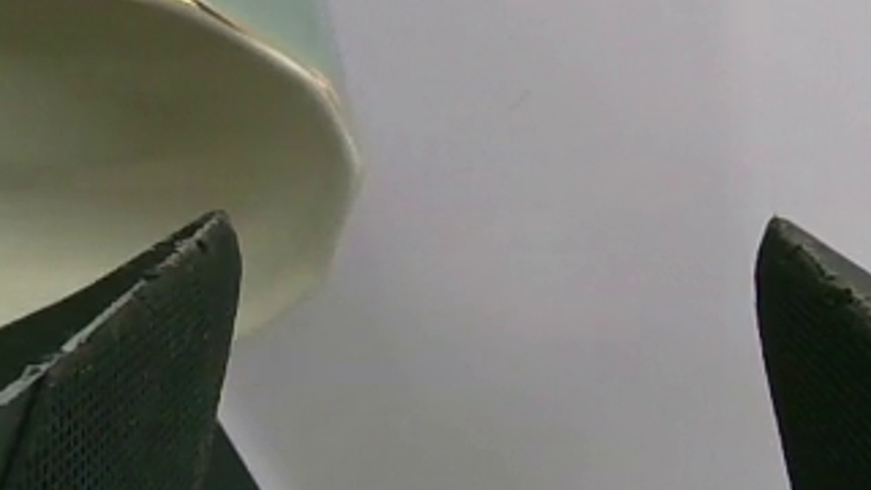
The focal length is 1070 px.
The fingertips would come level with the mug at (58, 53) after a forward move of 3.0 centimetres.
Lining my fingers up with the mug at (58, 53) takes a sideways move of 6.7 centimetres left.
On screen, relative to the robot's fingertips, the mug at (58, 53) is higher.
